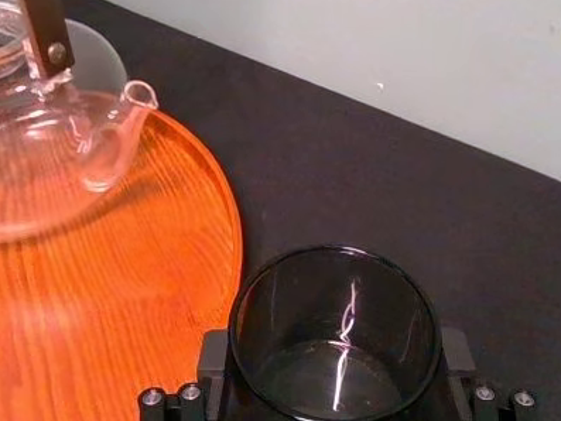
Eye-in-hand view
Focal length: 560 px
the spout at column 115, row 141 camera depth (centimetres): 26.9
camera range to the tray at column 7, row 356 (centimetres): 23.7
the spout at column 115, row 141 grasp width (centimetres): 2.1
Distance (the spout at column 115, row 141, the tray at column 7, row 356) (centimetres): 10.6
